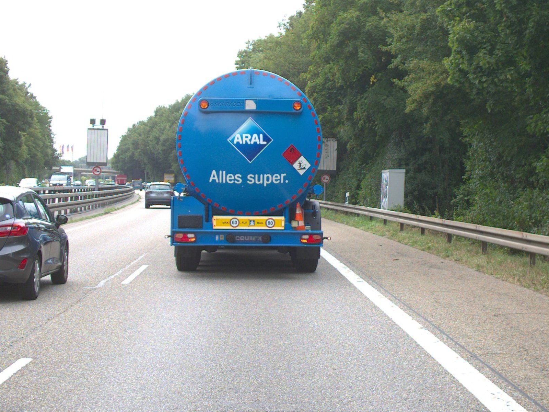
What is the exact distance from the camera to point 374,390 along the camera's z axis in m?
8.80

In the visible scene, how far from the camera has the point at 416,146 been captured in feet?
162

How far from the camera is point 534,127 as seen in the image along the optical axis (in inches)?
1305

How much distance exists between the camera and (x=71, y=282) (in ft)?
59.2

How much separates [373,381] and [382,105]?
40.5 m

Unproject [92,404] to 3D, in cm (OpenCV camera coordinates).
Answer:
(-126, 137, 817)

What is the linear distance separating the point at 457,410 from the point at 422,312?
6.31 m

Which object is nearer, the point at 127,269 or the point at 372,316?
the point at 372,316

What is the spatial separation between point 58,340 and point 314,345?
2481 millimetres

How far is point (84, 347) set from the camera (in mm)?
10935

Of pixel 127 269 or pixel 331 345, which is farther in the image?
pixel 127 269

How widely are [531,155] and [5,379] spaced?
26527 mm

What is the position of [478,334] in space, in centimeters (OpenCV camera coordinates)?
(213, 133, 1226)

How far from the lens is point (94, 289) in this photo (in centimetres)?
1681

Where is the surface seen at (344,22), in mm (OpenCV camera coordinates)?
(2791, -7269, 46823)

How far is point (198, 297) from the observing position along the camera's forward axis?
1593cm

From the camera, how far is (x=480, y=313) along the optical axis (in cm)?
1428

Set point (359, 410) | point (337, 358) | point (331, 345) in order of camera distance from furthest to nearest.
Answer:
point (331, 345)
point (337, 358)
point (359, 410)

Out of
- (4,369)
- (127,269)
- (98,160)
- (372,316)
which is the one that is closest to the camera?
(4,369)

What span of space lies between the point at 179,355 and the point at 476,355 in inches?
106

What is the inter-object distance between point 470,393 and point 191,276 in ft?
36.0

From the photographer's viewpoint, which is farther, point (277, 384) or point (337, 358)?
point (337, 358)

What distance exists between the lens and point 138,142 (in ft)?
246
